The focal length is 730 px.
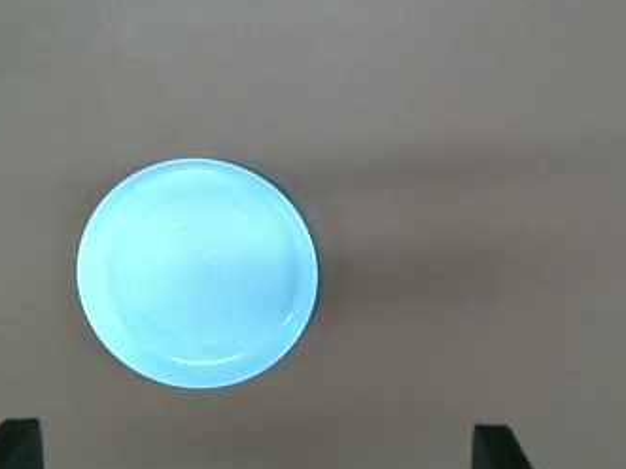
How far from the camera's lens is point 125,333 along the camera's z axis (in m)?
0.593

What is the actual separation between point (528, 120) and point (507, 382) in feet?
0.712

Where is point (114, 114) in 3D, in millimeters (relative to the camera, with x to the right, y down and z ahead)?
(-152, -92, 554)

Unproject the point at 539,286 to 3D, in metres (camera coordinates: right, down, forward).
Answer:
(0.182, 0.041, 0.593)

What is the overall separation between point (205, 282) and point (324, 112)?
0.164 metres

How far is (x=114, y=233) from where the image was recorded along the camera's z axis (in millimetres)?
574

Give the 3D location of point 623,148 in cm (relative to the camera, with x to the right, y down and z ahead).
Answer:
(24.2, -6.8, 56.5)

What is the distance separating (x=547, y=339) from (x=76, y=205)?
1.288 feet

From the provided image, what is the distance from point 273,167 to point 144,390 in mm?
214

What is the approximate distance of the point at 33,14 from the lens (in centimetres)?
53.4

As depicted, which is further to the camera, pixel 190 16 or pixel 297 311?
pixel 297 311

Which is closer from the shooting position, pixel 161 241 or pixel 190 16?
pixel 190 16

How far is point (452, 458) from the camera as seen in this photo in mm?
630

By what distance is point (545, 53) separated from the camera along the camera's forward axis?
54.6cm

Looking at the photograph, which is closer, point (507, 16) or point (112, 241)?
point (507, 16)

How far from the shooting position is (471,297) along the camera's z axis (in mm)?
595

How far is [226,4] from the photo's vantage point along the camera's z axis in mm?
534

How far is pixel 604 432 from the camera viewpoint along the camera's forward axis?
62.6cm

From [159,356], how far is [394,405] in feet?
0.644

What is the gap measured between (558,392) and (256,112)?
13.33 inches

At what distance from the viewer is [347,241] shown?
0.582 metres
